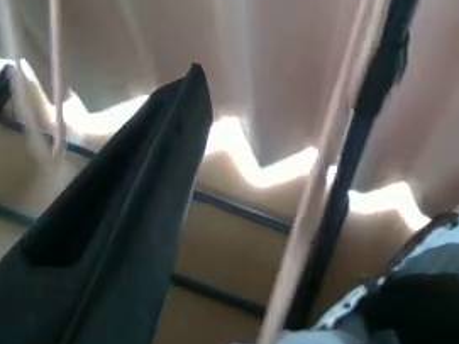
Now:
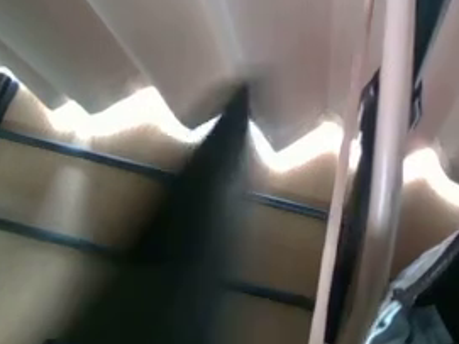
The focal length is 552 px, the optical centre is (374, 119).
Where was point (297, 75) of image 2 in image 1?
[289, 93]
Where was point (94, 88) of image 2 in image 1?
[97, 86]
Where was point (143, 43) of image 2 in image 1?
[157, 42]
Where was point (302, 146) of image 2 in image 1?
[286, 166]
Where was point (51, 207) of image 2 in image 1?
[36, 197]
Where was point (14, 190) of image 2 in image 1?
[3, 175]
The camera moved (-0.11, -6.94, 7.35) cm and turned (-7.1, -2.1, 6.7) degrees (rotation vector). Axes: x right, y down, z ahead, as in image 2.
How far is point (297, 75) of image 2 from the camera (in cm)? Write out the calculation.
In image 1: (289, 93)
Lens distortion: small
With the camera's turn undone = (289, 93) rotated by (7.1, 2.1, -6.7) degrees = (302, 33)
Parallax in y = 33 - 75 = -42 px
Pixels from centre = 33 - 119 = -86 px
Depth = (focal length × move down - pixels from centre × move ahead) / parallax = (552 × (-6.94) - (-86) × 7.35) / (-42) = (-3830.88 - (-632.1)) / (-42) = -3198.78 / (-42) = 76.2 cm
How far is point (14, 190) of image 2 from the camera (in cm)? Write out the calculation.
In image 1: (3, 175)
Lens distortion: too large to triangulate
Depth by eye ≈ 93.0 cm
